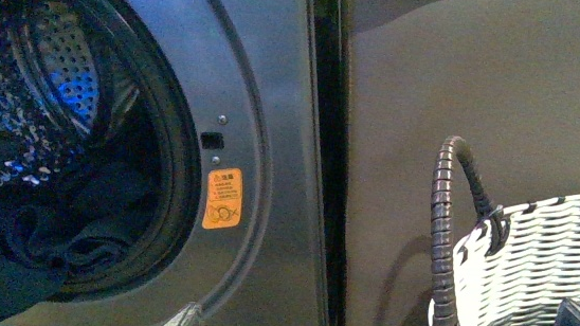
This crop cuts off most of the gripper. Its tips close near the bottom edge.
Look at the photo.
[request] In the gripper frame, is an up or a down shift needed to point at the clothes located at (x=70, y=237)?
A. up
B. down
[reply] B
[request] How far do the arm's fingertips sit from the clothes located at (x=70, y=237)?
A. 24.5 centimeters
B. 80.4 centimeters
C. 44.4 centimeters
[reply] C
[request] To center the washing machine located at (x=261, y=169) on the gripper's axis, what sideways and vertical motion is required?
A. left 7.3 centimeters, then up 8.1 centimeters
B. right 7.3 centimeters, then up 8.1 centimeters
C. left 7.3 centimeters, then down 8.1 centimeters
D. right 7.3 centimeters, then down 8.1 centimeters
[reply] C
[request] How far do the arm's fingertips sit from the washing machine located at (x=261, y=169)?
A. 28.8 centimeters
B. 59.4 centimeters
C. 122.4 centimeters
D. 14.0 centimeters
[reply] A
